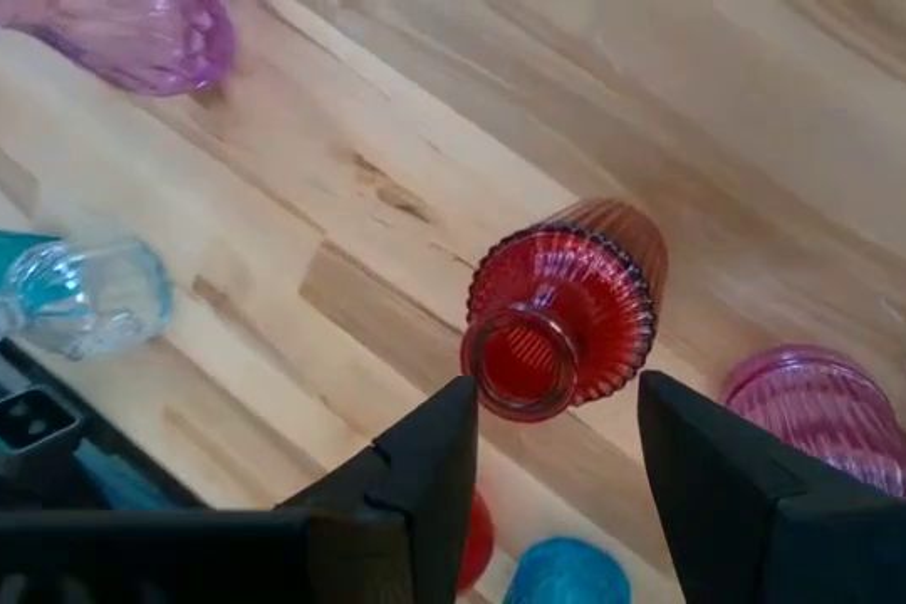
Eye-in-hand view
- Which way would a fan aimed from the pink vase seen at 797,388 at the ribbed red vase seen at 571,277 push the air, left or right as seen by the camera?
- Left.
- Suppose a radar at the camera lens pinged once. Would the echo off the ribbed red vase seen at 571,277 arrive after the echo off the pink vase seen at 797,388?
- No.
- If you spun the picture half a turn, which of the pink vase seen at 797,388 or the ribbed red vase seen at 571,277 would sit lower in the frame?
- The ribbed red vase.
- Suppose the photo fades out column by column, beginning on the left. Is the pink vase seen at 797,388 gone before the middle of the picture?
- No.
- If a radar at the camera scanned the scene, which of the ribbed red vase seen at 571,277 or the pink vase seen at 797,388 would give the shorter echo delay?
- The ribbed red vase.
